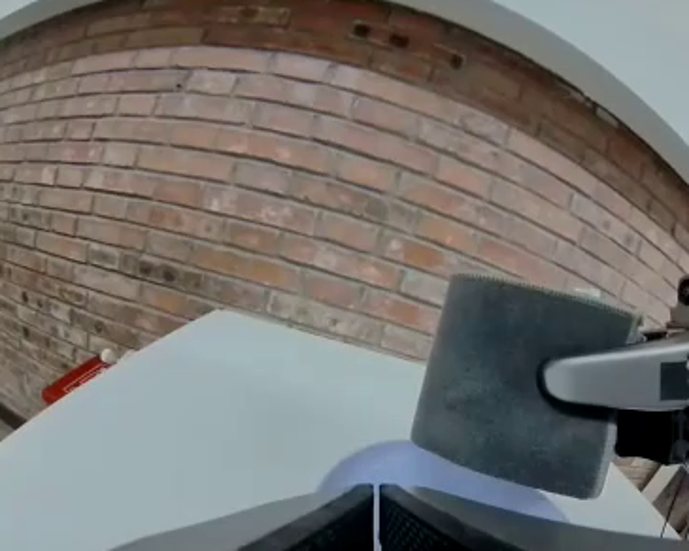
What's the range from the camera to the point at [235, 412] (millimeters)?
Maybe 287 mm.
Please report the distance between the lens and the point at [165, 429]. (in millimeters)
229 mm or so.
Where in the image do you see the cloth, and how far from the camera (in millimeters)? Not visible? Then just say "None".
[516, 387], 130 mm
